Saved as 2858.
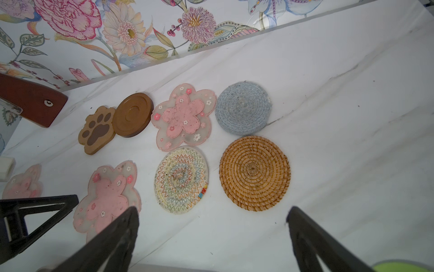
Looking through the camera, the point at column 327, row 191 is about 0.203 metres away.
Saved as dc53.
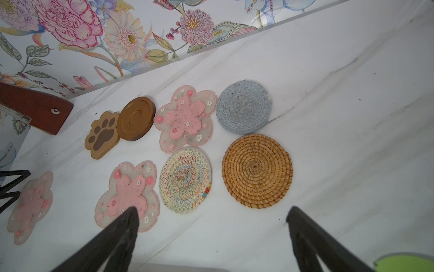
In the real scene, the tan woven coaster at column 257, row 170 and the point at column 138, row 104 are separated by 0.320 metres, point to point.
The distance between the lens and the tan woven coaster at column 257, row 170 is 0.237 metres.
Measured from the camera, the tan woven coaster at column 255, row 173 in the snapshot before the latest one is 0.235 metres away.
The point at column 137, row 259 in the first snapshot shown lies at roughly 0.243 metres from the camera.
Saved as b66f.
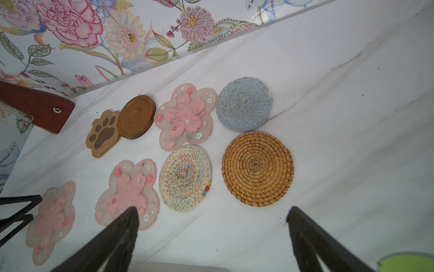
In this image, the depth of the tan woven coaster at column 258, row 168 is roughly 0.233 metres.
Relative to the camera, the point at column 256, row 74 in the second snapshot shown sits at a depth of 0.310 metres.
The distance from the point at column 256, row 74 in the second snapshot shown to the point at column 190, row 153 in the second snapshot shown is 0.200 metres.
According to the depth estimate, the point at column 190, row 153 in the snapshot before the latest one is 0.289 metres from the camera.
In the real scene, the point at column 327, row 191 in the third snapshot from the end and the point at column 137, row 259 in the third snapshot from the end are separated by 0.301 metres, point to point.
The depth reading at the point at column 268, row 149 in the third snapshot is 0.238 metres.
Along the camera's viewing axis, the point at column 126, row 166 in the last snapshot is 0.334 metres out.
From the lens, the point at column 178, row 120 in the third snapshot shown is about 0.328 metres away.
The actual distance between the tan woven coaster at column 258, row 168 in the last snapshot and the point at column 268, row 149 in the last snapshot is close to 0.033 metres.
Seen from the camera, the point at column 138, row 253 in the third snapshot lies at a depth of 0.255 metres.
